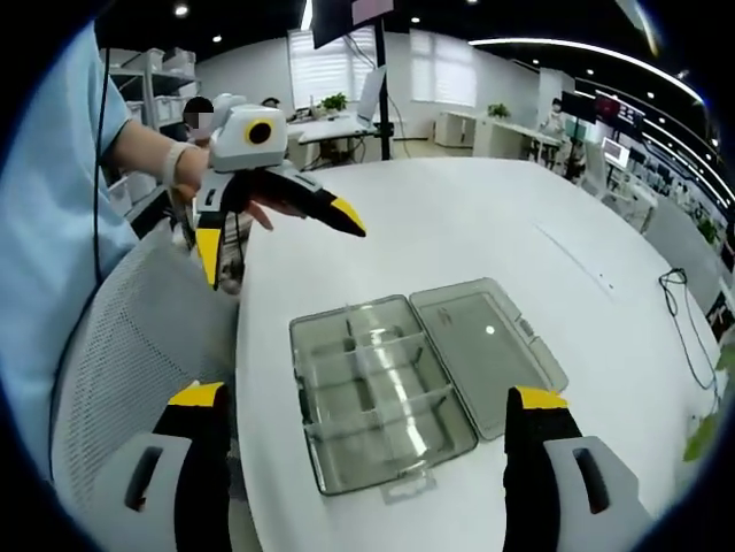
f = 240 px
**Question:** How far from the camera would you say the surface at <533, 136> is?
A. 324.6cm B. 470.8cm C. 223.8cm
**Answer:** C. 223.8cm

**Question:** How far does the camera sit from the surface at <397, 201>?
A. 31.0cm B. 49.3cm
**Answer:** B. 49.3cm

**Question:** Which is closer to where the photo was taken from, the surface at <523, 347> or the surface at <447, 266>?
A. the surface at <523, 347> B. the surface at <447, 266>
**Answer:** A. the surface at <523, 347>

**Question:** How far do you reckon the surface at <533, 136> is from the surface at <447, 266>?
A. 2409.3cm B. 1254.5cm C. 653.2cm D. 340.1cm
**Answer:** D. 340.1cm

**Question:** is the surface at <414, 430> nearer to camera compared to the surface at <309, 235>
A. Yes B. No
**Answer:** A. Yes

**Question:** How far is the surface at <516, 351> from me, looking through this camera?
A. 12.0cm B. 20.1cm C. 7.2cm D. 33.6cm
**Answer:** B. 20.1cm

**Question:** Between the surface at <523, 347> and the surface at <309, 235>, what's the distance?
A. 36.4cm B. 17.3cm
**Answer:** A. 36.4cm

